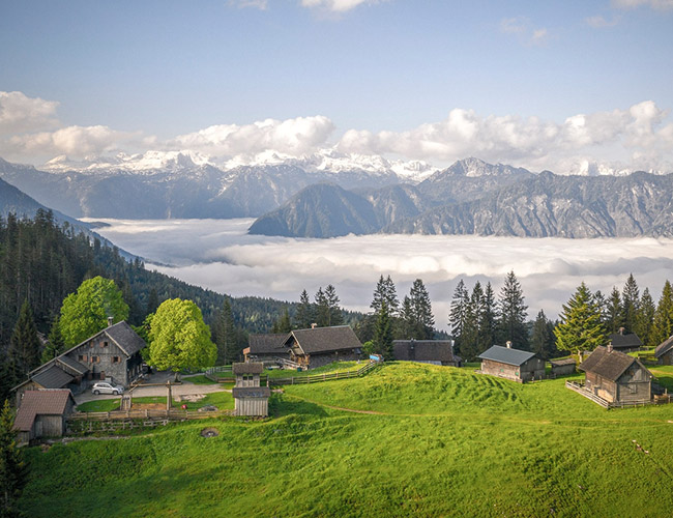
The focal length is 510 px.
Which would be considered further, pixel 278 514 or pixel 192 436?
pixel 192 436

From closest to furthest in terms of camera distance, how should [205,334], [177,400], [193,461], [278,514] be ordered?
[278,514] < [193,461] < [177,400] < [205,334]

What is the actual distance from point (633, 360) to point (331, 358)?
132ft

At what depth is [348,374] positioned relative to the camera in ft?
210

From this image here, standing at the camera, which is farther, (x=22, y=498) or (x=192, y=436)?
(x=192, y=436)

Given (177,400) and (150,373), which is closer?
(177,400)

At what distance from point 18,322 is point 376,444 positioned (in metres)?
50.9

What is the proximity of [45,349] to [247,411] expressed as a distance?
4067cm

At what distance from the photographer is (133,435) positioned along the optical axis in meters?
44.8

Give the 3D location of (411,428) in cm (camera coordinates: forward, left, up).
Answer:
(4706, -692, -1560)

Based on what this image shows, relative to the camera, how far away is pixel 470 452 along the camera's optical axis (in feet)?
140

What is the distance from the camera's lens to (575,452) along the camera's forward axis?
141 feet

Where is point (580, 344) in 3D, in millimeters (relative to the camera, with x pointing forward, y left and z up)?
(77938, -37214, -13037)

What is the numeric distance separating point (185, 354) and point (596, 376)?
163ft

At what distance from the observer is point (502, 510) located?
3591cm

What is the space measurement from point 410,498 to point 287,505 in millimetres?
8822

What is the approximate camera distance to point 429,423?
48344mm

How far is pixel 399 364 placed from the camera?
73.2 metres

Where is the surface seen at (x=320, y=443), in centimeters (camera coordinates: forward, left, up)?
(4434, 139, -1605)

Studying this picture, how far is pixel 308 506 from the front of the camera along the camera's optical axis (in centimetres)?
3541

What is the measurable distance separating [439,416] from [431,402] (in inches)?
191

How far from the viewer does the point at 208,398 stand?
181 feet

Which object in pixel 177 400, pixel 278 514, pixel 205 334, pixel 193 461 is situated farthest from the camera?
pixel 205 334
